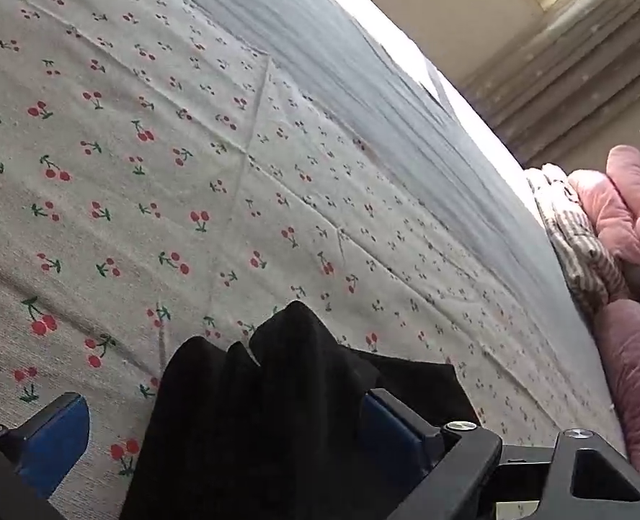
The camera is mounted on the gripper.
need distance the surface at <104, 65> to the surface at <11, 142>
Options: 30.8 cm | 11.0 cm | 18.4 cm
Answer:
11.0 cm
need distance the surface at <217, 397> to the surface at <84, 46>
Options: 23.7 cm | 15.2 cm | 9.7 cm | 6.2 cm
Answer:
23.7 cm
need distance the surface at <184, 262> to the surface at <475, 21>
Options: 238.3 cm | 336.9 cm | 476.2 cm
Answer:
238.3 cm
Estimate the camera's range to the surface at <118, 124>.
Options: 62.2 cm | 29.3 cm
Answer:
29.3 cm
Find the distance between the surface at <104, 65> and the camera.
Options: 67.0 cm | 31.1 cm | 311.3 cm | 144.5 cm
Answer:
31.1 cm
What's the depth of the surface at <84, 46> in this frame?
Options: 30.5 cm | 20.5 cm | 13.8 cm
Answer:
30.5 cm
